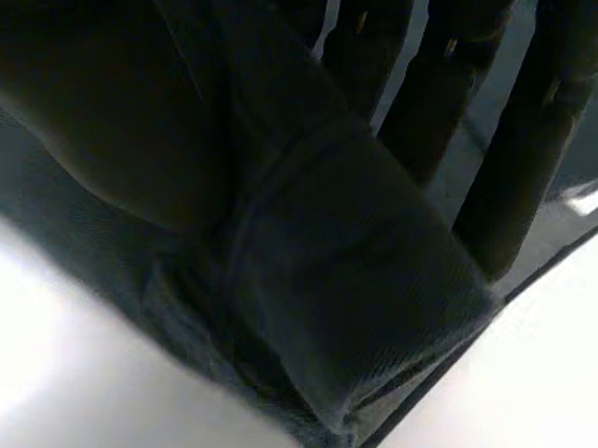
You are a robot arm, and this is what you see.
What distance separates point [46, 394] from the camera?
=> Around 18.0 cm
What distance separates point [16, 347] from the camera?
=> Around 18.4 cm
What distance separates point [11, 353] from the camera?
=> Around 18.3 cm
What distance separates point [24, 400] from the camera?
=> Around 17.8 cm
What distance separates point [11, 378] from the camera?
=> Around 18.1 cm
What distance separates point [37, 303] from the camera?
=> Around 19.0 cm
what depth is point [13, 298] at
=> Around 19.0 cm
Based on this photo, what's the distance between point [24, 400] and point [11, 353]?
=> Around 1.6 cm
